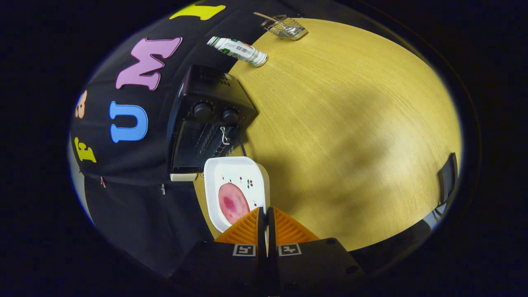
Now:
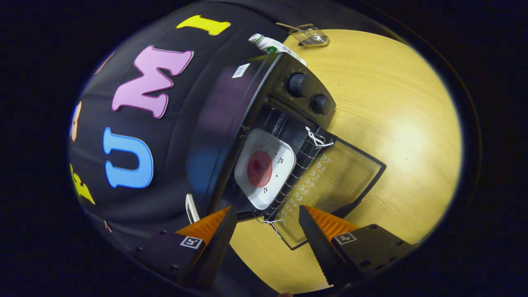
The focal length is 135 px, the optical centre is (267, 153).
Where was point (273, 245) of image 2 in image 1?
hidden
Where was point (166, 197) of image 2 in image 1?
[155, 148]
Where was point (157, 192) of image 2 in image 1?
[149, 144]
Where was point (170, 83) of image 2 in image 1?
[162, 64]
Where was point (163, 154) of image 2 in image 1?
[156, 116]
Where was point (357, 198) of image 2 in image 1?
hidden
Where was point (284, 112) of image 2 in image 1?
[195, 122]
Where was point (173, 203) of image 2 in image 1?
[160, 153]
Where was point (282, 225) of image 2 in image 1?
hidden
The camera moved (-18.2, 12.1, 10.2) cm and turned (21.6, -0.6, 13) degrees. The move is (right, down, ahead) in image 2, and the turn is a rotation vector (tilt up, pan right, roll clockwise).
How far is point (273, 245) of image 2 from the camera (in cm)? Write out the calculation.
Same point in image 1: hidden, so can't triangulate
Depth by eye ≈ 29.1 cm
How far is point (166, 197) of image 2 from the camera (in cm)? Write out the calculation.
Same point in image 1: (155, 148)
Lens distortion: too large to triangulate
Depth by eye ≈ 55.0 cm
